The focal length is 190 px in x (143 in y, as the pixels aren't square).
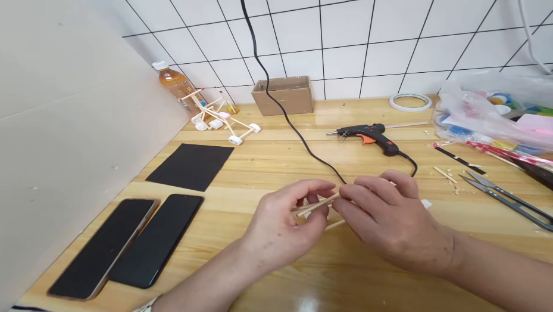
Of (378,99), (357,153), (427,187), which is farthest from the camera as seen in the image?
(378,99)

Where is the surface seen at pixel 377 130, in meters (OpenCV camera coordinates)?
(0.213, -0.071, 0.372)

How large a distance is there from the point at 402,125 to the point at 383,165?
0.503 feet

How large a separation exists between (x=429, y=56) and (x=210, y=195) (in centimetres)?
60.3

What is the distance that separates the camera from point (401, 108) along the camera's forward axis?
42.6cm

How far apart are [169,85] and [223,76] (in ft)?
0.46

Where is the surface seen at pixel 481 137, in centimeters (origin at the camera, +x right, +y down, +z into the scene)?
(37.5, -4.3, 31.0)

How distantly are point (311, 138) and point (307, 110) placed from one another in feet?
0.42

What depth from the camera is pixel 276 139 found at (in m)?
0.45

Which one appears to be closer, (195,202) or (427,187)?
(427,187)

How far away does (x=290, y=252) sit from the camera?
18.1 centimetres

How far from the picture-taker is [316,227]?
194 mm

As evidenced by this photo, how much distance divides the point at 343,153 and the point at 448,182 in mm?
176

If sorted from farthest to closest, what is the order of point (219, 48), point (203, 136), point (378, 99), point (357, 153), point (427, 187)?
point (203, 136) > point (378, 99) > point (219, 48) > point (357, 153) > point (427, 187)

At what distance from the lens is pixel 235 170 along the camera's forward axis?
41.5 centimetres

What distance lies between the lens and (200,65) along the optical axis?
0.48 m

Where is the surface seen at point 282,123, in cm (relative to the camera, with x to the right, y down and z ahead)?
(1.7, -11.5, 48.2)

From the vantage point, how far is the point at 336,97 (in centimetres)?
50.4

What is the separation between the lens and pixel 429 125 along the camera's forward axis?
37.3cm

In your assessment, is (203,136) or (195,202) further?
(203,136)

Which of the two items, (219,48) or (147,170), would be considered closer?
(219,48)

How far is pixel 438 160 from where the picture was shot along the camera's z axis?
12.67 inches

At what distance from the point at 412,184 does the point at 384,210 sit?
0.04m
